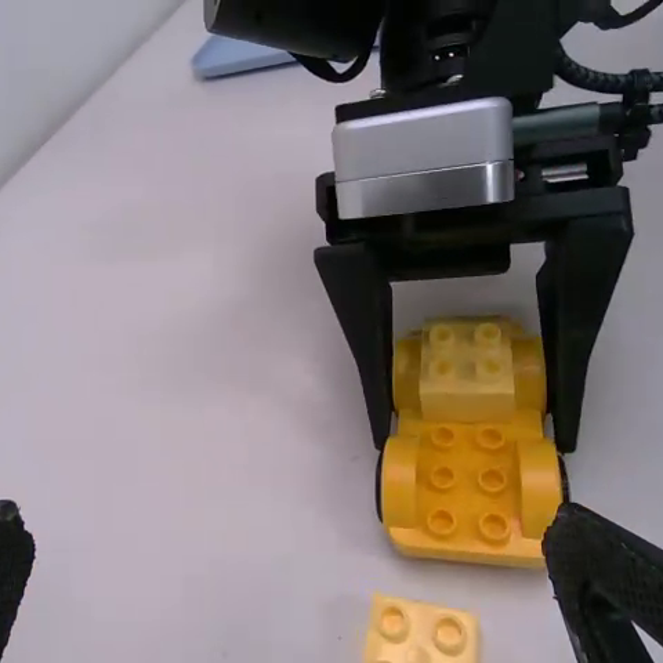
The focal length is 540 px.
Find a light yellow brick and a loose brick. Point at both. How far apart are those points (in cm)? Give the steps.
Light yellow brick: at (466, 373), depth: about 19.2 cm
Loose brick: at (416, 633), depth: about 15.8 cm
Gap in the image plane: about 7.9 cm
Depth gap = 19.2 - 15.8 = 3.4 cm
Total distance = sqrt(gap in the image plane^2 + depth gap^2) = sqrt(7.9^2 + 3.4^2) = 8.6 cm
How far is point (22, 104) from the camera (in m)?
0.575
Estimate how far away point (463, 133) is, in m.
0.123
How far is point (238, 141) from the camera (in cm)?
45.0
